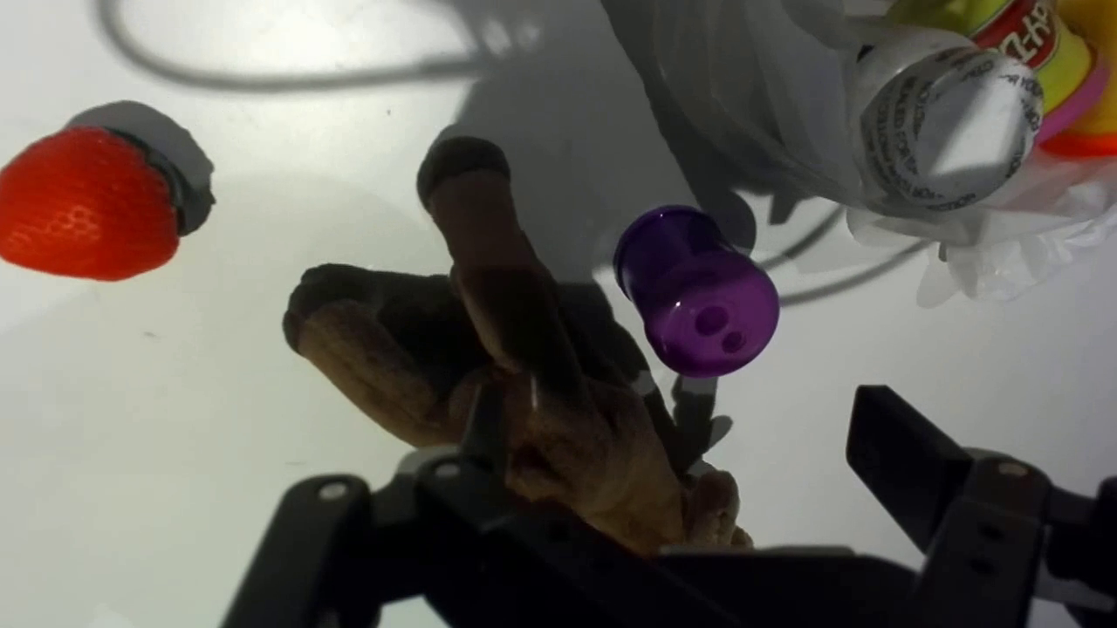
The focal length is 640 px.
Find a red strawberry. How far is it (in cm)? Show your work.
Position in the image: (87, 204)
Opposite edges: (89, 127), (89, 277)
Size in the image = 277 - 127 = 150 px
Actual size ≈ 4.3 cm
Distance = focal length · actual size / size in the image = 640 · 4.3 / 150 = 18.3 cm
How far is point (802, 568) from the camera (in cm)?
9.4
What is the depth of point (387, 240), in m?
0.236
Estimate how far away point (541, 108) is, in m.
0.221
